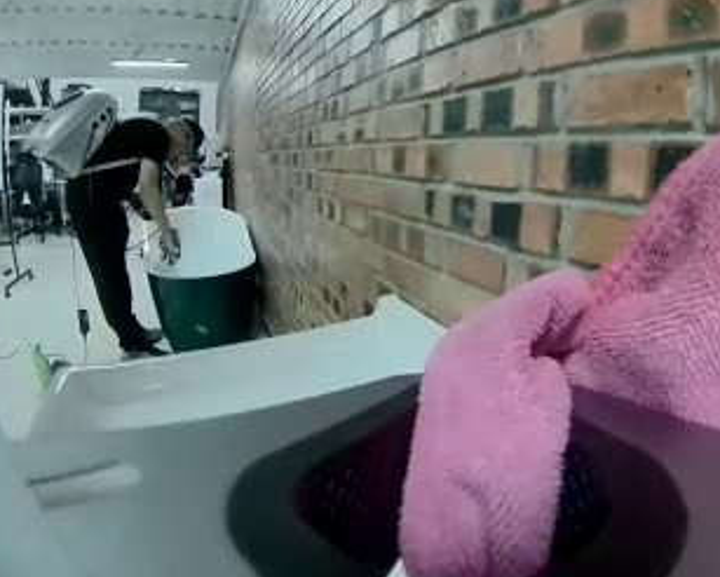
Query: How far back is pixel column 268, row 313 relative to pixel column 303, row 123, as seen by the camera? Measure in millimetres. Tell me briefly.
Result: 1122 mm farther.
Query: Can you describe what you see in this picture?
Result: A pink cloth hangs close to the camera beside a brick wall, while a person in dark clothes with a white pack on their back bends over a bathtub in the background.
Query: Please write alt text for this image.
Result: A person leans over a freestanding bathtub near a brick wall, with a fuzzy pink cloth in the foreground.
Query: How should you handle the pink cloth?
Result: Pinch a fold of it firmly so it doesn't slip, since it is soft and floppy.
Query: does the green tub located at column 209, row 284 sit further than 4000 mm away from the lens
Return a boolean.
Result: false
